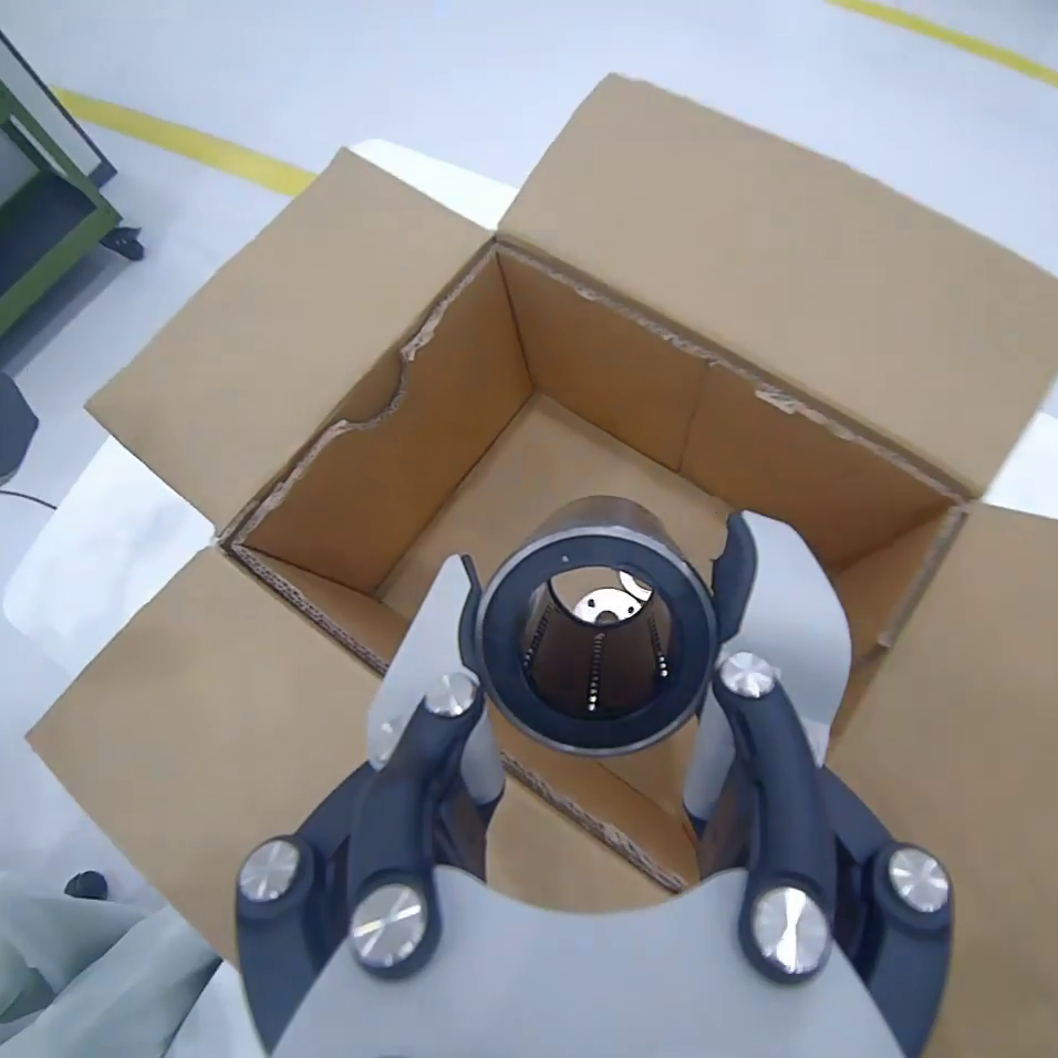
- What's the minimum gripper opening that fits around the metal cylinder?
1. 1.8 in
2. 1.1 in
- 1.
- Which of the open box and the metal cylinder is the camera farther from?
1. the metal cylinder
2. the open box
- 2.
